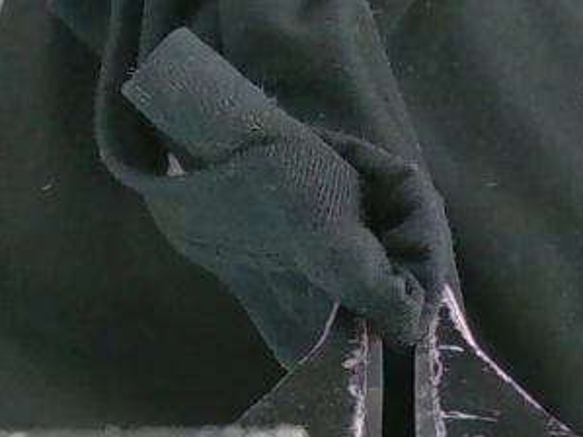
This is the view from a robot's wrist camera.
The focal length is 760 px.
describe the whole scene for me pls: A bunched, twisted piece of dark greenish fabric sits in the middle, right at the tips of two dark gripper fingers with worn, pale edges. The surface around it is dark too, and a pale edge shows along the bottom left.
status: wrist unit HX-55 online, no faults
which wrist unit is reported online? The wrist unit reported online is HX-55.
Could you check if the spot at x=560, y=125 is closer to the camera than 15 centimetres? (Y/N) N.
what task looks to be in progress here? The gripper seems to be handling a piece of dark cloth, maybe to fold or move it.
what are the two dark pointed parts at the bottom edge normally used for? Gripping and holding things
